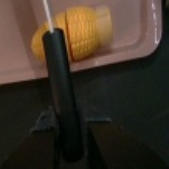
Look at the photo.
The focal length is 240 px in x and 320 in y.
Along the camera's viewing axis, the spot at (x=22, y=132) is 26 cm out.
Comparing the spot at (x=141, y=160) and the corn at (x=78, y=33), the more distant object is the corn at (x=78, y=33).
In camera coordinates, the spot at (x=103, y=101) has a depth of 25 cm.
The distance from the spot at (x=84, y=2) to the corn at (x=78, y=33) is 4 cm.
The front-to-back separation from the spot at (x=95, y=131) back to the spot at (x=117, y=117) is 13 cm.
Between the spot at (x=84, y=2) and the spot at (x=148, y=159), the object deeper in the scene is the spot at (x=84, y=2).
